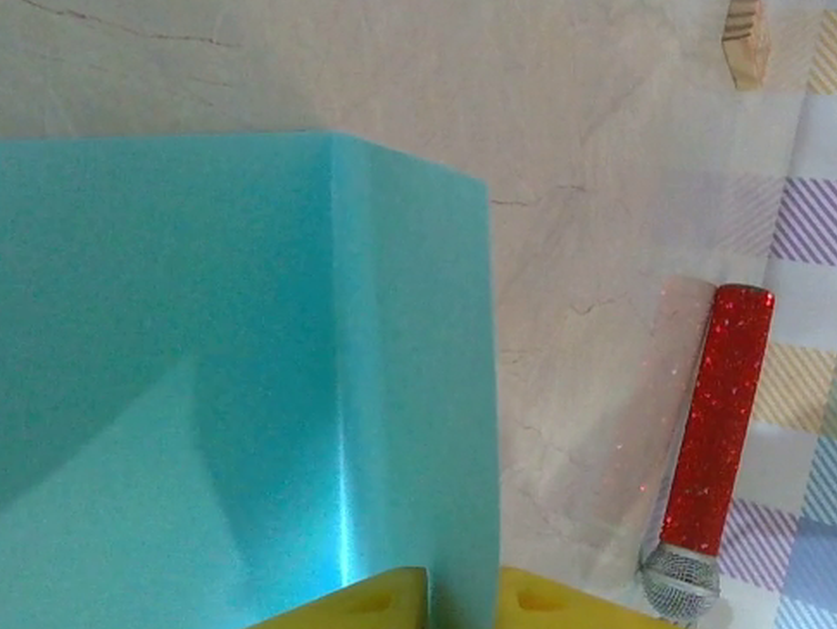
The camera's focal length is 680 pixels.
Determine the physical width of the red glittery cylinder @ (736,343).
Best guess: 38mm.
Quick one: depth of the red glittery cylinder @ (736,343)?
Depth: 464mm.
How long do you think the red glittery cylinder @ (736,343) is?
Best guess, 184mm.
